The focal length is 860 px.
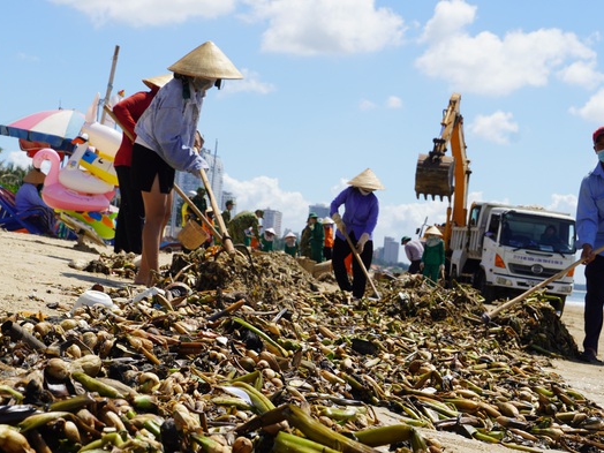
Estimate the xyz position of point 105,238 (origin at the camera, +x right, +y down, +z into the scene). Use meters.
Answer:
(-4.35, 0.26, 19.11)

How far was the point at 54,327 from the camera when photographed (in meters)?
3.52

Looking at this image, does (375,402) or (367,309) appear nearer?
(375,402)

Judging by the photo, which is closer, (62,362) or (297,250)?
(62,362)

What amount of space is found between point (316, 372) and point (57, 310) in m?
1.77

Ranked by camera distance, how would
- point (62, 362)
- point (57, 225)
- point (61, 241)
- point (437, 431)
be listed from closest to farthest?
point (62, 362), point (437, 431), point (61, 241), point (57, 225)

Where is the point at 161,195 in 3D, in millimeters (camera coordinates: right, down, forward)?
(-1130, -251, 6972)

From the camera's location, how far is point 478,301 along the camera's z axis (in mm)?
8249

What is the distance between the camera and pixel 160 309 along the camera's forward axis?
4.55 m

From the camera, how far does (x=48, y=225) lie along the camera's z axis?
760 inches

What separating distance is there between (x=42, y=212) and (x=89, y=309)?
1603cm

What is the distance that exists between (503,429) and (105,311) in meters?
1.94

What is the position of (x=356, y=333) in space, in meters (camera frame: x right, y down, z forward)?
(0.35, 0.68, 5.48)

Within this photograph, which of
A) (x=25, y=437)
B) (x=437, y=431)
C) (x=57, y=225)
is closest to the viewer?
(x=25, y=437)

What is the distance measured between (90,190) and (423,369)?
45.2 ft

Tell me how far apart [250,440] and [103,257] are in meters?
6.48

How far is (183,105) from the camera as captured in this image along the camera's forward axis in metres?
6.81

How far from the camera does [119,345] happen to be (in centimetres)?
345

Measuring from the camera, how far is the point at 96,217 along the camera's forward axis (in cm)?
1862

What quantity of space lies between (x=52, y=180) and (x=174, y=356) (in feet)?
47.8

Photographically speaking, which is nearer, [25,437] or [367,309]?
[25,437]

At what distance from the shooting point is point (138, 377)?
3086 mm

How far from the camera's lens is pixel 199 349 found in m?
3.68
